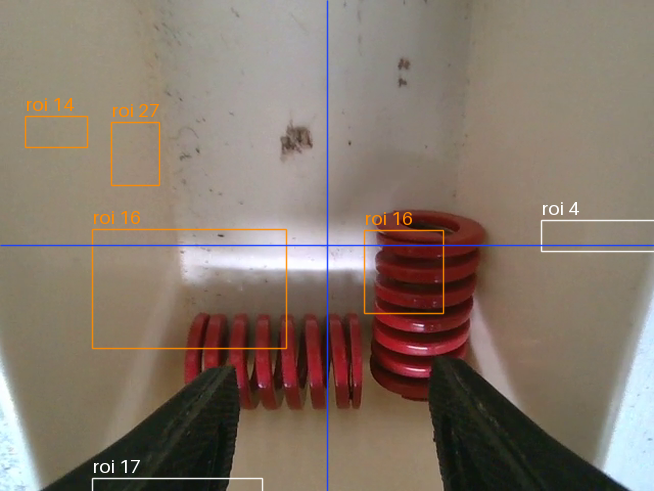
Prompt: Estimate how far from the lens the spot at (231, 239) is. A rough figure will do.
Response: The depth is 13 centimetres.

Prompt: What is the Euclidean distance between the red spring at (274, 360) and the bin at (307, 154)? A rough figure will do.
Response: They're about 7 centimetres apart.

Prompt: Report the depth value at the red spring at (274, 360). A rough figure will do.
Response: It's roughly 13 centimetres from the lens.

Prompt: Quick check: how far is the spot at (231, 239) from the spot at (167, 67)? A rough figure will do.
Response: Around 5 centimetres, point to point.

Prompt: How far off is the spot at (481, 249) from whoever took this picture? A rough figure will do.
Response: That's 12 centimetres.

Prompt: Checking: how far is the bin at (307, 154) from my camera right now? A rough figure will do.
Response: Depth: 12 centimetres.

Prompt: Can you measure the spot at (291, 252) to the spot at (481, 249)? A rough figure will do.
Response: It comes to 6 centimetres.

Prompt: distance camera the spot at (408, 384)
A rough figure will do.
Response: Looks like 12 centimetres.

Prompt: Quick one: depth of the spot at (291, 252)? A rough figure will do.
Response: Estimated at 13 centimetres.

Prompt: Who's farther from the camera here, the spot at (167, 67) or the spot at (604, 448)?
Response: That would be the spot at (167, 67).

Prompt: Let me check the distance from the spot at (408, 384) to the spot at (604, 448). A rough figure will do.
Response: Roughly 5 centimetres.

